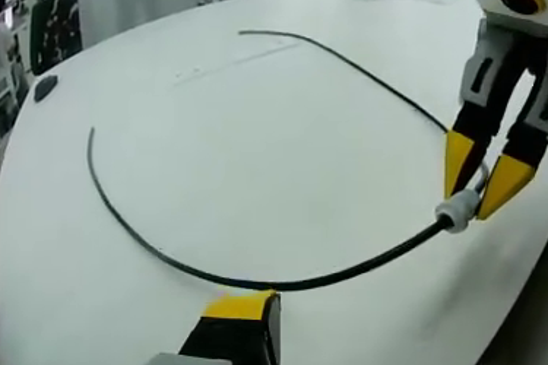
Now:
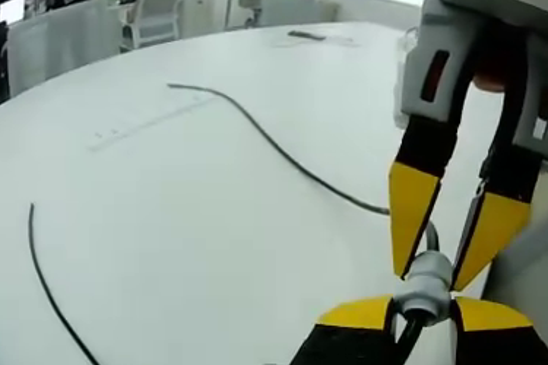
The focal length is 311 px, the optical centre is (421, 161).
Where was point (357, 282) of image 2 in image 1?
[427, 213]
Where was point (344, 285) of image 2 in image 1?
[414, 214]
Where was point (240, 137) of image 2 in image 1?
[325, 77]
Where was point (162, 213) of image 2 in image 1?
[243, 139]
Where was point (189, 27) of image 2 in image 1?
out of view
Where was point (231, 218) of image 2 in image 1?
[311, 146]
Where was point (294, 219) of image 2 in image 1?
[373, 151]
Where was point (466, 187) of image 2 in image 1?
hidden
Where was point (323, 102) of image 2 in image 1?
[408, 51]
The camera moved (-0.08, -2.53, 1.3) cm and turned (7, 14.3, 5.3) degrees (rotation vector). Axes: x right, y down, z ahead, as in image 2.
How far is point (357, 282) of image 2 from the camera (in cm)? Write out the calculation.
In image 1: (427, 213)
Lens distortion: too large to triangulate
Depth by eye ≈ 28.2 cm
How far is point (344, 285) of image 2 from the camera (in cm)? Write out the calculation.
In image 1: (414, 214)
Lens distortion: too large to triangulate
Depth by eye ≈ 27.4 cm
